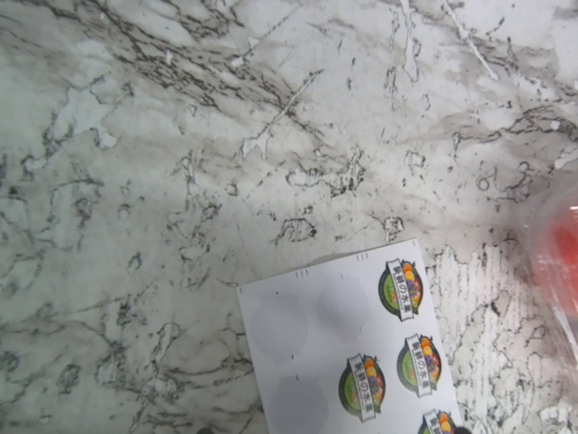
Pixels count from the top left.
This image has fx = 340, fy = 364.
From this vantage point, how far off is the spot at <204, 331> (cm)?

approx. 11.7 cm

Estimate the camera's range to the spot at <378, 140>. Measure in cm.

approx. 13.4 cm

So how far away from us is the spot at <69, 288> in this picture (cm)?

approx. 11.7 cm

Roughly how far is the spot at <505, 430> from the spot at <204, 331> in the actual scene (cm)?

approx. 12.4 cm

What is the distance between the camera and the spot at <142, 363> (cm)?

approx. 11.4 cm

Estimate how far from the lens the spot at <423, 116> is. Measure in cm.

approx. 13.8 cm

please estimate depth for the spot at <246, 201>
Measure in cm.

approx. 12.6 cm

